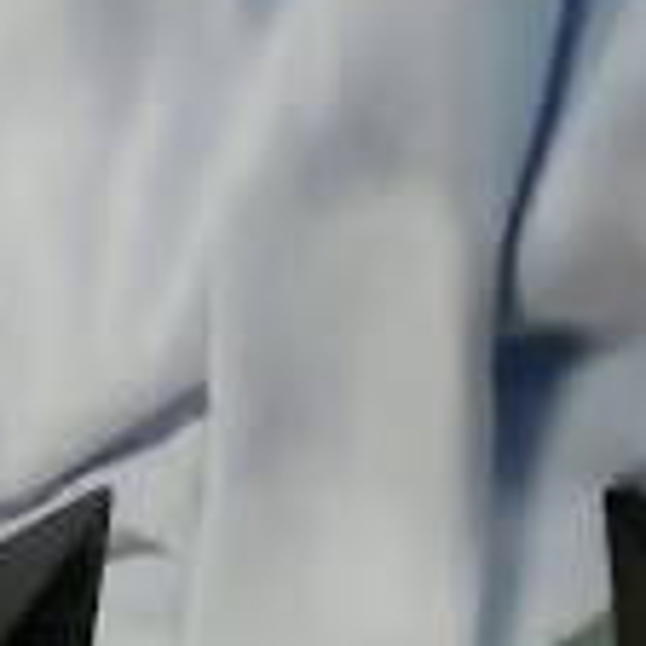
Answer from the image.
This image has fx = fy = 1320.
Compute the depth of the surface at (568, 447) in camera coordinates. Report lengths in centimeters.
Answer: approx. 20.4 cm
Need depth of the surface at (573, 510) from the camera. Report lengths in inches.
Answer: approx. 8.2 in
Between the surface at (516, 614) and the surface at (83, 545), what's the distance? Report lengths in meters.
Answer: approx. 0.078 m
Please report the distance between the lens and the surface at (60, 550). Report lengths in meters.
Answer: approx. 0.170 m
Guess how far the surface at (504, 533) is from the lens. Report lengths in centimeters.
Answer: approx. 21.4 cm
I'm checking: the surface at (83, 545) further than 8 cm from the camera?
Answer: yes
